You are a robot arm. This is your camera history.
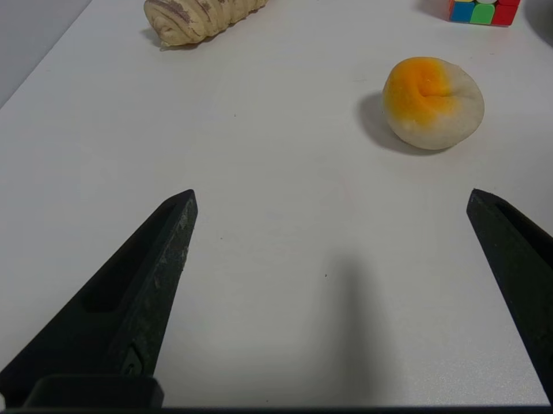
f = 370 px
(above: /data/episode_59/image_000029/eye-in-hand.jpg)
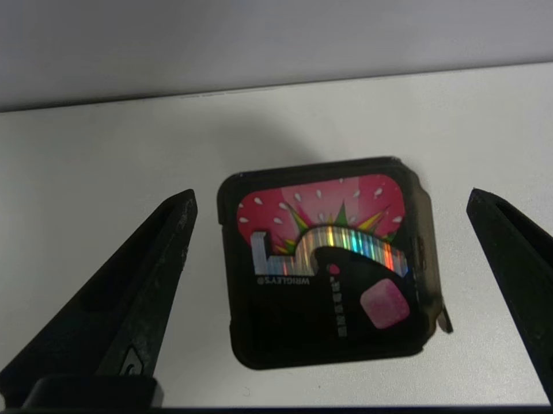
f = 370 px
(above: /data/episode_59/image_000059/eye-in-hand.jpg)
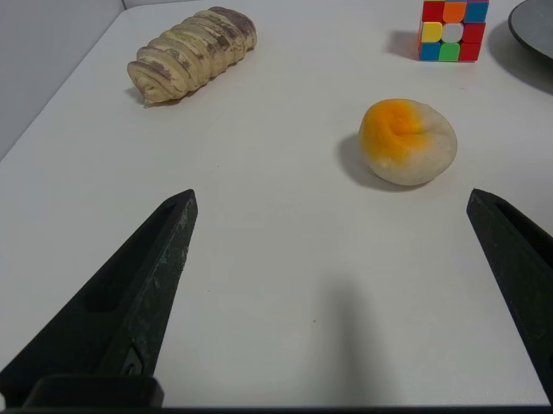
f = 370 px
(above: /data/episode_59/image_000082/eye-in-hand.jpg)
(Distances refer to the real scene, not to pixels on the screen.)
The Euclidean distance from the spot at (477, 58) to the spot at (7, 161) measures forty-three centimetres.
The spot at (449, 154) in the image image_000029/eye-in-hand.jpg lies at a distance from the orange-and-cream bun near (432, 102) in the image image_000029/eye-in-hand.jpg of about four centimetres.
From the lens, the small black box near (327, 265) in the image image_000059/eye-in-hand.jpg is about eight centimetres away.
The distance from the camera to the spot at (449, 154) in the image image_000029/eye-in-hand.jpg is twenty-three centimetres.
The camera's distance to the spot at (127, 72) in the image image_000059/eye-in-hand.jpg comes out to sixteen centimetres.
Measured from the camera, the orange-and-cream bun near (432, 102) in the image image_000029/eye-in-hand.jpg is twenty-one centimetres away.
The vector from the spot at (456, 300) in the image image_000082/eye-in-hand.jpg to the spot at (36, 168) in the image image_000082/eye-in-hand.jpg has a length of thirty-two centimetres.
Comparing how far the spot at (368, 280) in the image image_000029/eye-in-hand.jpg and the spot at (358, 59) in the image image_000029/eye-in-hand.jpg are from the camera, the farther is the spot at (358, 59) in the image image_000029/eye-in-hand.jpg.
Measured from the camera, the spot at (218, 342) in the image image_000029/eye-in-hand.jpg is seventeen centimetres away.
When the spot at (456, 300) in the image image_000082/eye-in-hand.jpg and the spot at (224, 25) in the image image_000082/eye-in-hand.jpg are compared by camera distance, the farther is the spot at (224, 25) in the image image_000082/eye-in-hand.jpg.
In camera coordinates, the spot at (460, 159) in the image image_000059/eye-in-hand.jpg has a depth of sixteen centimetres.
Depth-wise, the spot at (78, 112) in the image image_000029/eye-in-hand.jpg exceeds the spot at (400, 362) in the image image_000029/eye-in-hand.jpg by thirteen centimetres.
